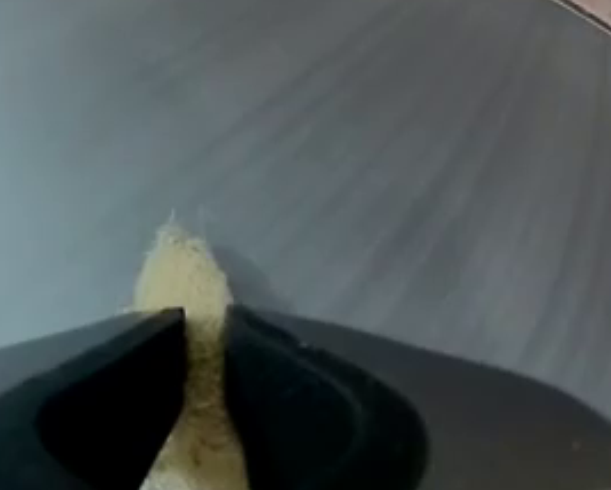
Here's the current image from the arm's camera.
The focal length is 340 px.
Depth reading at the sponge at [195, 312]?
About 11.9 cm.
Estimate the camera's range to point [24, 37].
About 19.8 cm.
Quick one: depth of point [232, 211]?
About 17.1 cm.
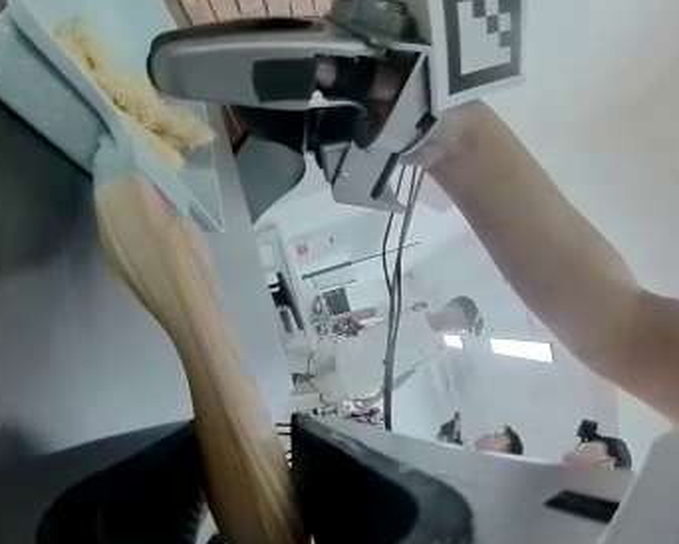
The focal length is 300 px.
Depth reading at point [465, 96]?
About 14.1 cm.
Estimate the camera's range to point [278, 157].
About 92.6 cm.
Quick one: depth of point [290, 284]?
About 125.0 cm.
